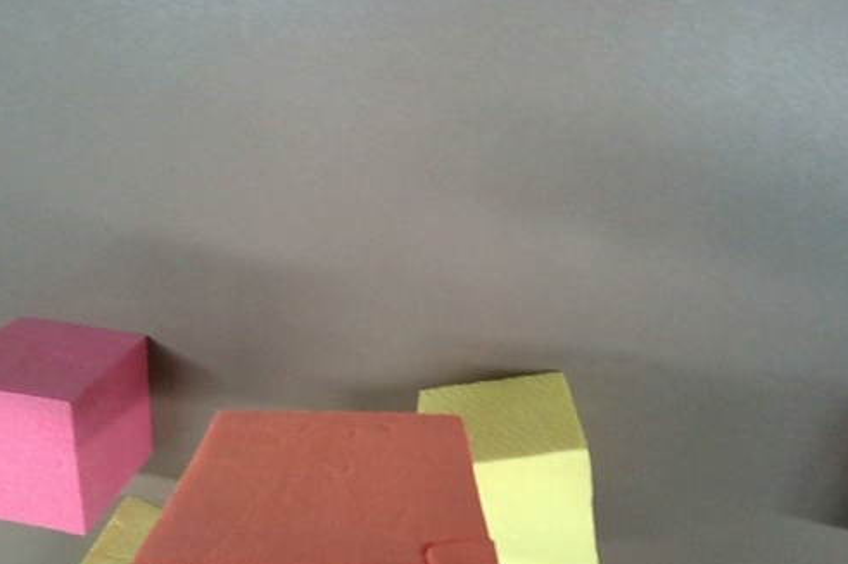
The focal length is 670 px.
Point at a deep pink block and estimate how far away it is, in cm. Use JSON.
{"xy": [37, 414], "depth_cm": 23.7}
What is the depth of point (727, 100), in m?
0.226
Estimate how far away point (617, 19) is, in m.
0.220
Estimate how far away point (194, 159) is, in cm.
25.5
